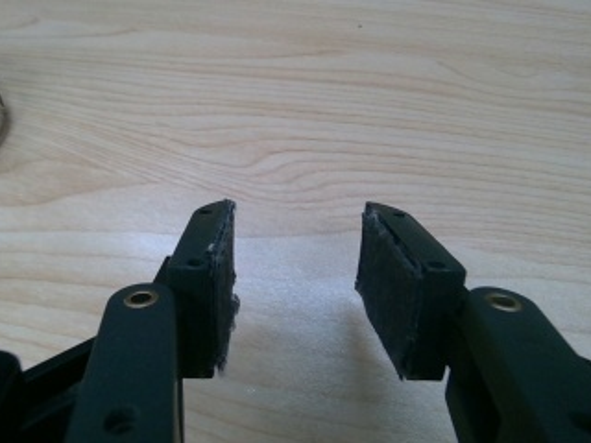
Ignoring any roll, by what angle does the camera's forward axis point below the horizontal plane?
57°
